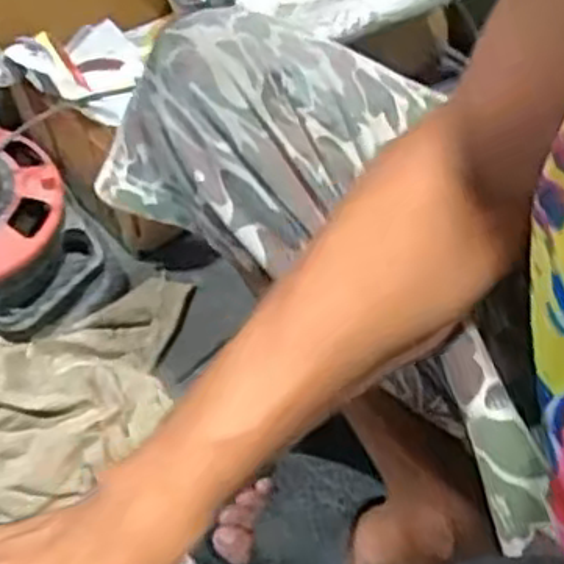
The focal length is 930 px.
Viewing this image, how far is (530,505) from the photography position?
42.7 centimetres

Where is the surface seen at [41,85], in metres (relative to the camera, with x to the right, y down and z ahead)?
(-0.220, -0.181, 0.848)

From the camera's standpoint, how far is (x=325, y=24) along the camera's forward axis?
901 millimetres

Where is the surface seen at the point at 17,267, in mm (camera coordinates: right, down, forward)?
(-239, -15, 862)

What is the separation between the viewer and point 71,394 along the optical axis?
83.0 centimetres

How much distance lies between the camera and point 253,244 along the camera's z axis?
1.865ft

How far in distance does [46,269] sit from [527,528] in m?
0.584

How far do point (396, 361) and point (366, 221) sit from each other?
0.069 metres

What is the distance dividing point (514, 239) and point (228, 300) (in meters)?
0.516

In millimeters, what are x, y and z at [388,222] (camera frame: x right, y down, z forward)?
(48, -27, 415)

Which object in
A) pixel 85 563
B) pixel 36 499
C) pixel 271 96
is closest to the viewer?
pixel 85 563

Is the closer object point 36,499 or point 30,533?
point 30,533

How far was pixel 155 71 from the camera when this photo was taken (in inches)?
21.57

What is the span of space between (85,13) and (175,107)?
51.7cm

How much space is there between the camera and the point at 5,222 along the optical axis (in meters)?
0.865

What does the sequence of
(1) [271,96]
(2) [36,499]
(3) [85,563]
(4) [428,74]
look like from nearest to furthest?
(3) [85,563]
(1) [271,96]
(2) [36,499]
(4) [428,74]

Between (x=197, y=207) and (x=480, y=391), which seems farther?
(x=197, y=207)

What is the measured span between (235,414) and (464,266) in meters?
0.124

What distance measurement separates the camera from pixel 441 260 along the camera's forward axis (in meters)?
0.422

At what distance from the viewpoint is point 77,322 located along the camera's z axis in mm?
893

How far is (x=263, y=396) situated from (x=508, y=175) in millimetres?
150

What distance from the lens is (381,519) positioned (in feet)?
2.313
